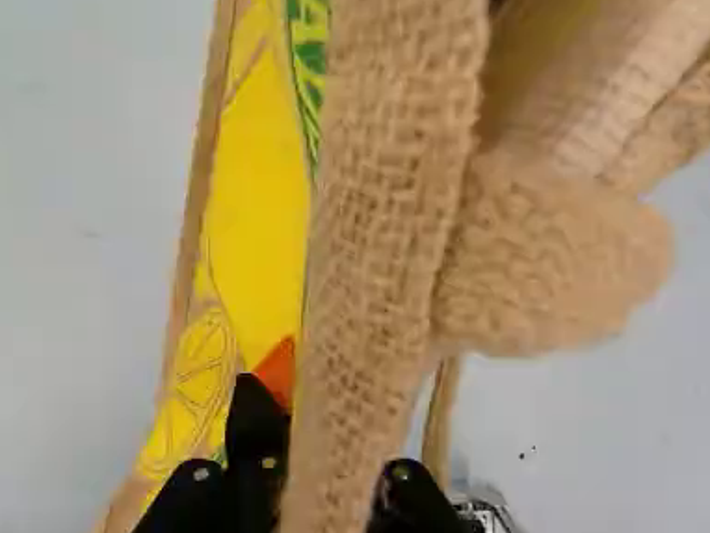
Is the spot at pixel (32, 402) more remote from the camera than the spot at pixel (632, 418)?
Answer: no
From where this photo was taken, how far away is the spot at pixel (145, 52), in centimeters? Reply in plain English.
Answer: Approximately 72.4 cm.
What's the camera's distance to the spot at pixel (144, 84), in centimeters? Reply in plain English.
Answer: The depth is 73.0 cm.
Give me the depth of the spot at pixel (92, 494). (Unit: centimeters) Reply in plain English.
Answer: 81.5 cm or so.
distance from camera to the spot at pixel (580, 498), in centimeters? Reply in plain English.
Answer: I'd say 92.5 cm.
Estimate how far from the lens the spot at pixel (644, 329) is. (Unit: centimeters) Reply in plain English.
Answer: Approximately 88.5 cm.
